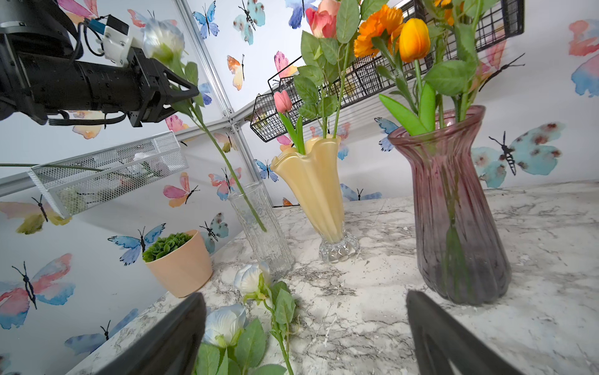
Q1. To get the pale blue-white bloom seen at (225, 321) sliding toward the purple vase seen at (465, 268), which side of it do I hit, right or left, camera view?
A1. left

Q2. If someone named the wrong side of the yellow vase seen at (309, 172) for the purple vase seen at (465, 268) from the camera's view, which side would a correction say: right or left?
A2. right

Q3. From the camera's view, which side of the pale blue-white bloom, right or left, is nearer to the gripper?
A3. right

